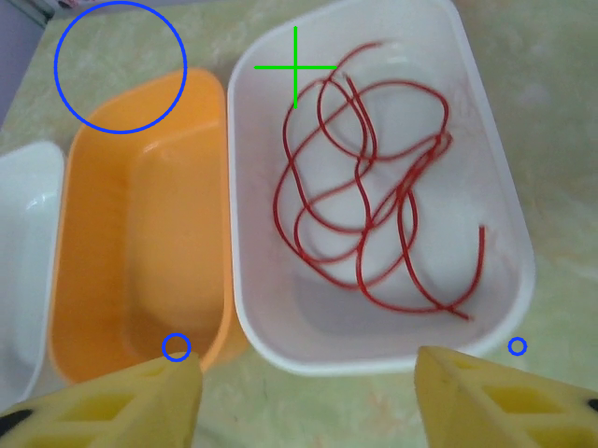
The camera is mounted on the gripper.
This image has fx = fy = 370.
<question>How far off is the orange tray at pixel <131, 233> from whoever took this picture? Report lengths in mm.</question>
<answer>351 mm</answer>
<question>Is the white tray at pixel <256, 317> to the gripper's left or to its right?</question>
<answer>left</answer>
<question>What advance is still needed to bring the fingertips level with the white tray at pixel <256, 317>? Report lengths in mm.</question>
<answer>110 mm</answer>
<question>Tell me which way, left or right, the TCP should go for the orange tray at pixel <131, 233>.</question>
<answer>left</answer>
